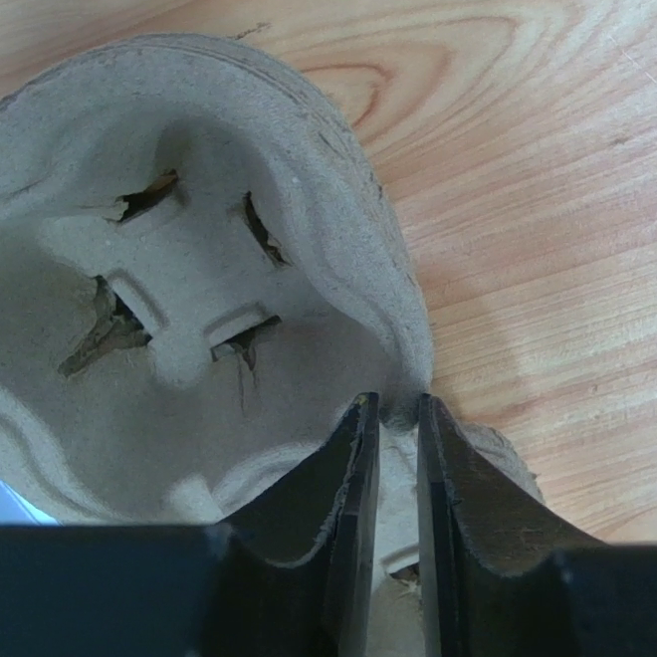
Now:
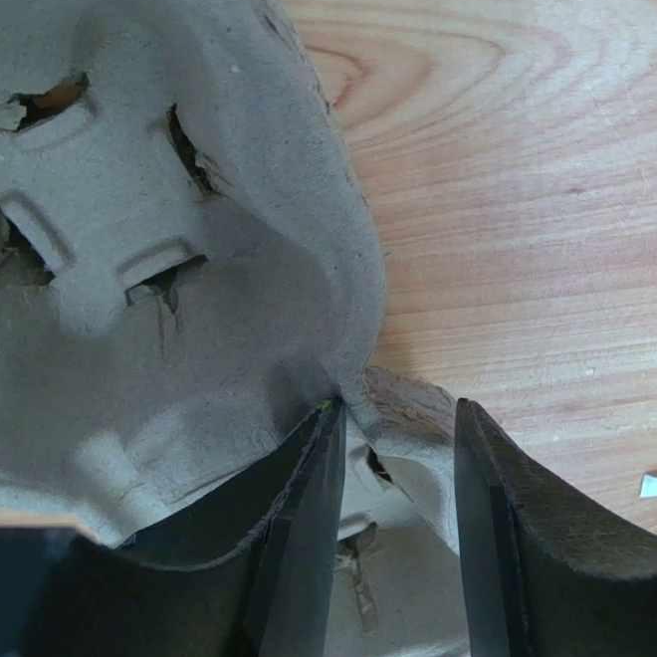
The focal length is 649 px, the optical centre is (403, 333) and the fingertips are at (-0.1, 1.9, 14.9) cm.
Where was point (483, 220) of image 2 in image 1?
[533, 190]
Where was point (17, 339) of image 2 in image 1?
[122, 395]
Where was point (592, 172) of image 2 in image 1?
[633, 119]
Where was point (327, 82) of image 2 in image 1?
[355, 94]
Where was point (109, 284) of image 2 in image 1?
[197, 342]
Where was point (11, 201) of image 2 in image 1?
[116, 278]
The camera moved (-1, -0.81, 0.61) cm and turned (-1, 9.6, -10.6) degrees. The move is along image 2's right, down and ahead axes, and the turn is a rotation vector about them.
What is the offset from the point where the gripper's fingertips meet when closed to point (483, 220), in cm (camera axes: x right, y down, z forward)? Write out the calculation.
In image 1: (533, 190)
Lens distortion: small
With the camera's turn undone = (533, 190) rotated by (1, -9.6, 10.6) degrees = (448, 197)
Disparity in x = 448 - 483 = -35 px
Pixels from centre = 448 - 403 = 45 px
Depth = (focal length * move right - pixels from centre * move ahead) / disparity = (649 * (-1) - 45 * 0.61) / (-35) = (-649 - 27.45) / (-35) = -676.45 / (-35) = 19.3 cm
Right of the camera = (x - centre x) * depth / focal length = (483 - 403) * 19.3 / 649 = 2.4 cm
Down from the camera = (y - centre y) * depth / focal length = (220 - 333) * 19.3 / 649 = -3.4 cm
From the fingertips = (right, down, depth) - fingertips = (2.4, -3.4, 19.3) - (-0.1, 1.9, 14.9) = (2.5, -5.3, 4.4) cm
Between the fingers? no
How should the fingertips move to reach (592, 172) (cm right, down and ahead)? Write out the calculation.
In image 1: (633, 119)
Lens distortion: small
With the camera's turn undone = (633, 119) rotated by (1, -9.6, 10.6) degrees = (552, 151)
Disparity in x = 552 - 592 = -40 px
Pixels from centre = 552 - 403 = 149 px
Depth = (focal length * move right - pixels from centre * move ahead) / disparity = (649 * (-1) - 149 * 0.61) / (-40) = (-649 - 90.89) / (-40) = -739.89 / (-40) = 18.5 cm
Right of the camera = (x - centre x) * depth / focal length = (592 - 403) * 18.5 / 649 = 5.4 cm
Down from the camera = (y - centre y) * depth / focal length = (172 - 333) * 18.5 / 649 = -4.6 cm
From the fingertips = (right, down, depth) - fingertips = (5.4, -4.6, 18.5) - (-0.1, 1.9, 14.9) = (5.5, -6.5, 3.6) cm
Between the fingers? no
